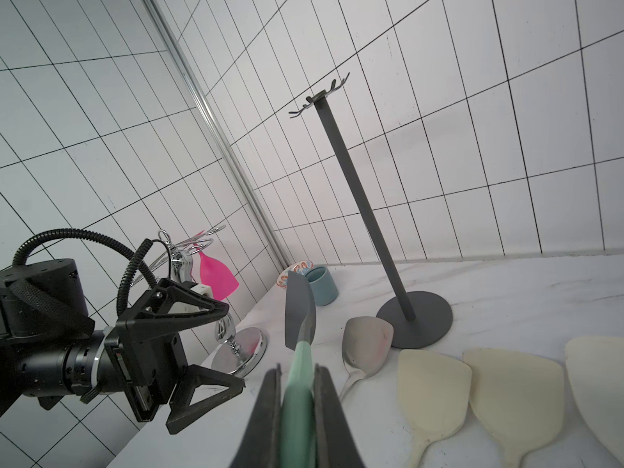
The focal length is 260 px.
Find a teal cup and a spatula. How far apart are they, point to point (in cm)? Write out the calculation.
Teal cup: pixel (319, 275), depth: about 69.7 cm
Spatula: pixel (433, 376), depth: about 35.1 cm
Difference in the image plane: about 14.5 cm
Depth difference = 69.7 - 35.1 = 34.6 cm
Straight-line distance = sqrt(difference in the image plane^2 + depth difference^2) = sqrt(14.5^2 + 34.6^2) = 37.5 cm
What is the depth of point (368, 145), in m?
0.61
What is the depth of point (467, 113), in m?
0.47
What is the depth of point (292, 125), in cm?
70.9
